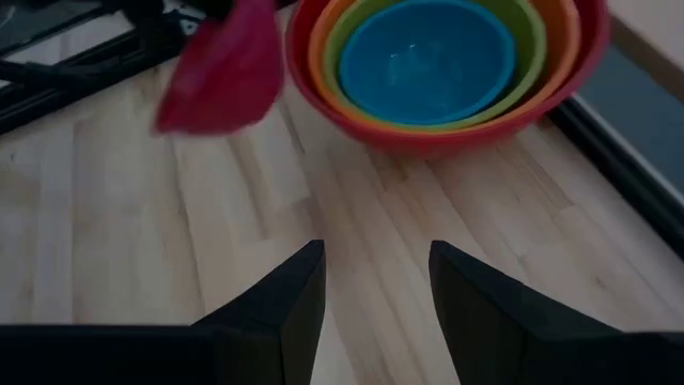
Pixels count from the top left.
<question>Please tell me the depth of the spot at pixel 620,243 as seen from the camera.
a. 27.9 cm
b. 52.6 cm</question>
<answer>a</answer>
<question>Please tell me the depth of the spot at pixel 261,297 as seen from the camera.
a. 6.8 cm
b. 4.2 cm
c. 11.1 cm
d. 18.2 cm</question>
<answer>a</answer>
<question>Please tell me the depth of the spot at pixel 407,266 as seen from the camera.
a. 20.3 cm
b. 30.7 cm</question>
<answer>b</answer>
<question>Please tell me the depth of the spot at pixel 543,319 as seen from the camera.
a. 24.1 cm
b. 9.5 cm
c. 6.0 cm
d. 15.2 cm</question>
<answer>c</answer>
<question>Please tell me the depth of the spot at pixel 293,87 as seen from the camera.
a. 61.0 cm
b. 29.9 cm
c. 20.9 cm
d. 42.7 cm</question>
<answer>d</answer>
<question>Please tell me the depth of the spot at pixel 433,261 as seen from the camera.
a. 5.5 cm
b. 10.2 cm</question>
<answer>b</answer>
